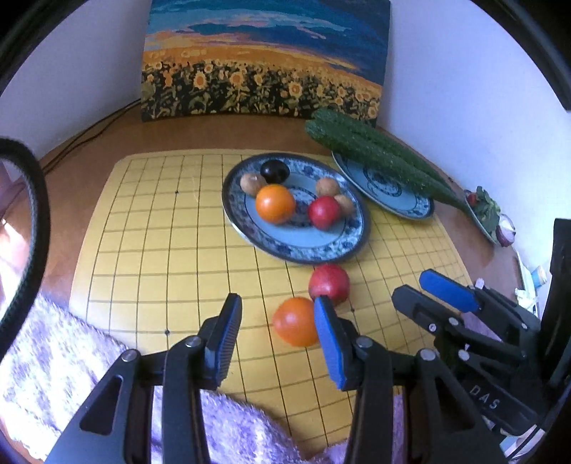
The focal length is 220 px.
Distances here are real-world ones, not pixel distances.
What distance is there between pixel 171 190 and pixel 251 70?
26.8cm

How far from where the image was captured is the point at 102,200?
0.17 m

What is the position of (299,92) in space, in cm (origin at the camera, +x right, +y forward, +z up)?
(4.3, 33.9, 28.3)

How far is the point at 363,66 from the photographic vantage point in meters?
0.33

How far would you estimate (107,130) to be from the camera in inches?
10.11

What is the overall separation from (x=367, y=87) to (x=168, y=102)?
0.40 m

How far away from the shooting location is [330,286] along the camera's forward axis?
0.14 metres

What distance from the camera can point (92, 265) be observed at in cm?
13.6

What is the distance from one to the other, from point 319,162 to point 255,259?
0.495 feet

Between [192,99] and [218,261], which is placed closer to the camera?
[218,261]

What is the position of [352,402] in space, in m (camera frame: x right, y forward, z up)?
(0.056, 0.122, -0.116)

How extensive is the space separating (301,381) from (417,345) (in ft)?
0.38

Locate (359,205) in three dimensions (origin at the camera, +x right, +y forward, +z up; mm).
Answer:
(90, 224, 42)

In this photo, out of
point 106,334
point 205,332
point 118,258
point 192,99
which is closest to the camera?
point 205,332

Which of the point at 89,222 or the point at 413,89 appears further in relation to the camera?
the point at 413,89

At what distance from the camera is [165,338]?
0.408ft

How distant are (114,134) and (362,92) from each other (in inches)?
19.28

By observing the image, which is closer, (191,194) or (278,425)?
(278,425)

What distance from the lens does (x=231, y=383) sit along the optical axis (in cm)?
11.8

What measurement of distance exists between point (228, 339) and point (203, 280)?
3.07 inches

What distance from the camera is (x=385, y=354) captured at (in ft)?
0.22

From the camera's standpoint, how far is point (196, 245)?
6.74 inches

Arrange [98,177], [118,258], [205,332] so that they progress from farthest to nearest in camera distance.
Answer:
1. [98,177]
2. [118,258]
3. [205,332]
